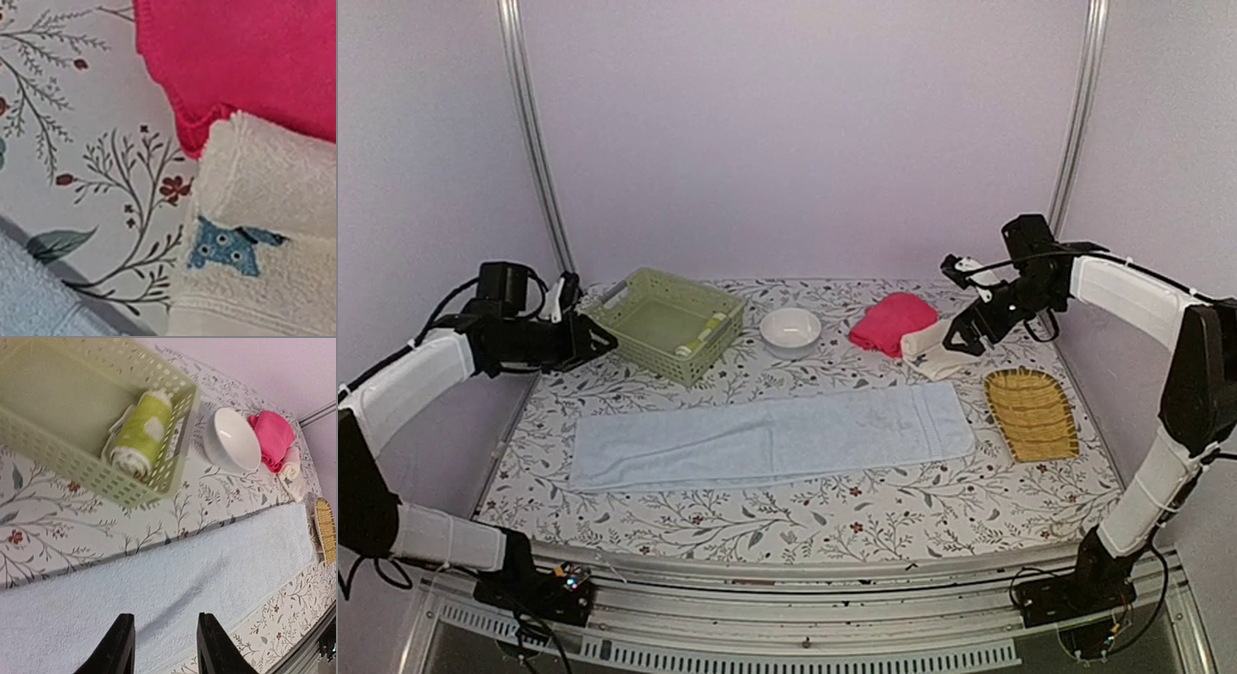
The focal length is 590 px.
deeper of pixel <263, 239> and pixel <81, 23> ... pixel <81, 23>
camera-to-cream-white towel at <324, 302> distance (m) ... 0.236
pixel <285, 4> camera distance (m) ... 0.252
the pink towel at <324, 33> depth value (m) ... 0.243
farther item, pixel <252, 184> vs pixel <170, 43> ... pixel <170, 43>
